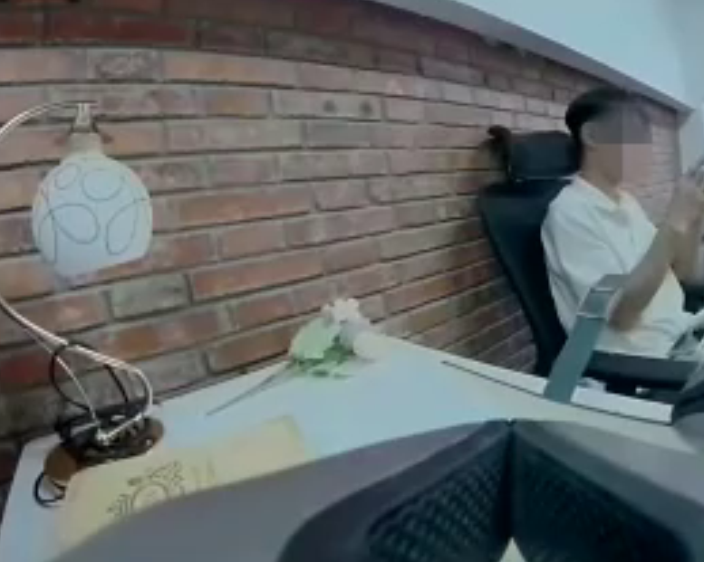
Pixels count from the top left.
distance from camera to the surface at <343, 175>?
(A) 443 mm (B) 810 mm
B
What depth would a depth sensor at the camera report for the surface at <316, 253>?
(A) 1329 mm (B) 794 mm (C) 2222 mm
B
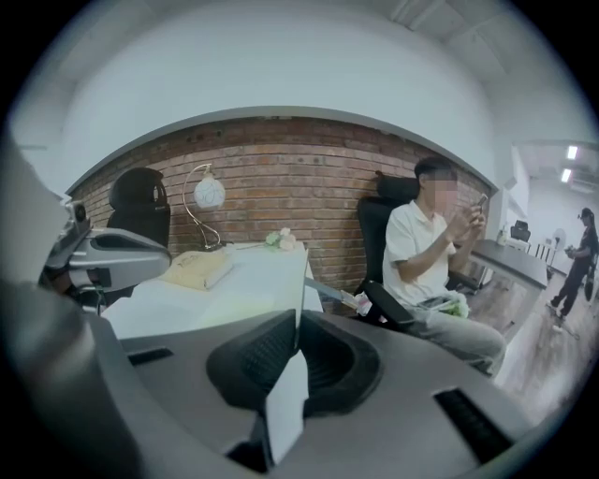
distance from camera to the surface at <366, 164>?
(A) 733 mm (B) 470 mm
A
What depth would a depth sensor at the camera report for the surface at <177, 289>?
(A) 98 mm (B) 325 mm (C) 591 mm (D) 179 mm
B
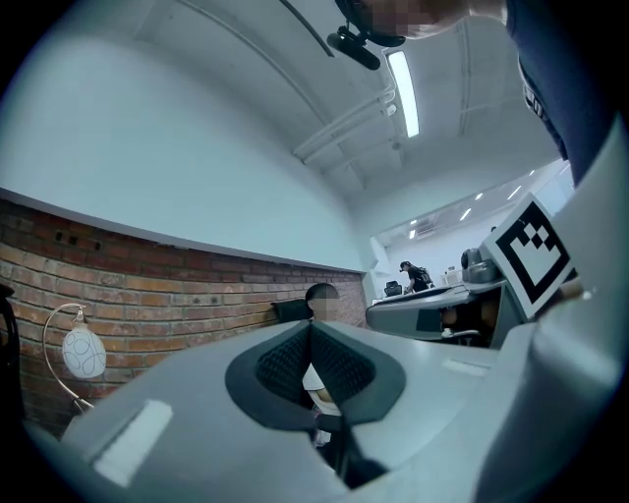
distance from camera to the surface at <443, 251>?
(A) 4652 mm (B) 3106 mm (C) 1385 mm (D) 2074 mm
A
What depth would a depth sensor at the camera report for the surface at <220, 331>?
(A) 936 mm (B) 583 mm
B
